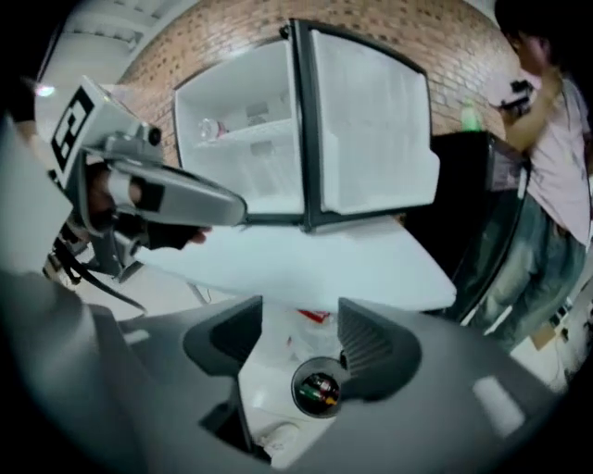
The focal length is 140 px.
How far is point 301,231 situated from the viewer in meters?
0.351

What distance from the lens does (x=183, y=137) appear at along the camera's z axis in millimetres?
317

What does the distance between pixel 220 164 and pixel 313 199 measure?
44.6 cm

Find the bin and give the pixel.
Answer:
(320, 389)

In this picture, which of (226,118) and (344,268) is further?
(226,118)

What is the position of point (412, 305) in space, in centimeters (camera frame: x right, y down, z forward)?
(15.9, 10.0, 14.7)

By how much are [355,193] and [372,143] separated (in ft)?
0.424

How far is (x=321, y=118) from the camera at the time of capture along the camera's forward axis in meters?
0.205

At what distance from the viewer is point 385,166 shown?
27.7 cm

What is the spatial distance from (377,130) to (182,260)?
54.9 centimetres

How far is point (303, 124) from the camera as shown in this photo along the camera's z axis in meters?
0.210

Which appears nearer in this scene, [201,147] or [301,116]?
[301,116]

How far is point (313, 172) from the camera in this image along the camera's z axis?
24.9cm

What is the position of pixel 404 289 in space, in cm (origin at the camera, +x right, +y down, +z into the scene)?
(16.2, 8.6, 17.2)

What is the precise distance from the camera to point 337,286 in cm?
20.2

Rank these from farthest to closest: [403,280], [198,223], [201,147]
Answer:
[201,147] → [403,280] → [198,223]

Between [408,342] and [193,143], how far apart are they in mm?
607

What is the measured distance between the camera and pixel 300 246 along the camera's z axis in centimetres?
29.8
